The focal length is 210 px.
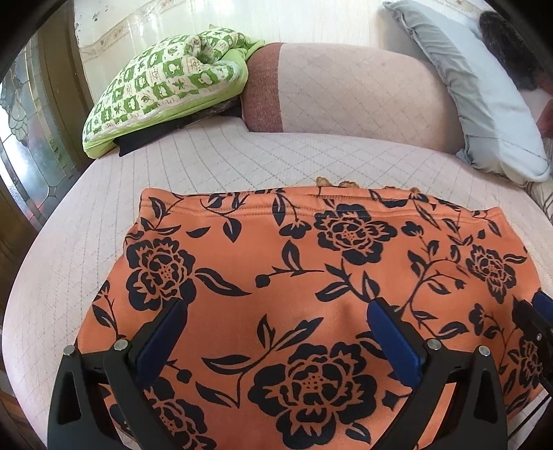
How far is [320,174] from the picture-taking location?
27.4cm

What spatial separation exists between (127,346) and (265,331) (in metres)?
0.09

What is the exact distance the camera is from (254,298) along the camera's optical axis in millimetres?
145

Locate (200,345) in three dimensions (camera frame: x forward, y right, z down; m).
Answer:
(0.126, -0.051, 0.073)

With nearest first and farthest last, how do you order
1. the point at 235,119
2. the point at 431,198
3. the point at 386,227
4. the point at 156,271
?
the point at 156,271 → the point at 386,227 → the point at 431,198 → the point at 235,119

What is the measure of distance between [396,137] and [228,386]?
1.643 ft

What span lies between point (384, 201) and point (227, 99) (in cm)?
41.6

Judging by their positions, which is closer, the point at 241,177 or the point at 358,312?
the point at 358,312

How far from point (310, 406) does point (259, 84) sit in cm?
50.6

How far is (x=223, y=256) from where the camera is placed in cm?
17.1

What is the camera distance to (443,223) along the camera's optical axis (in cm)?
17.9

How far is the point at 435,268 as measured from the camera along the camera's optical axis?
0.465 feet

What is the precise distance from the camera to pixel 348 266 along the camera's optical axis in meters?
0.15

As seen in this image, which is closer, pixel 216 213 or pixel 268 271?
pixel 268 271

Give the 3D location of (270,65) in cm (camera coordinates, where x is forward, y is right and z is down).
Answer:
(34.6, -1.1, -37.0)

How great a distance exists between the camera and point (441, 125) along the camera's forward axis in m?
0.31

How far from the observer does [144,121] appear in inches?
13.38
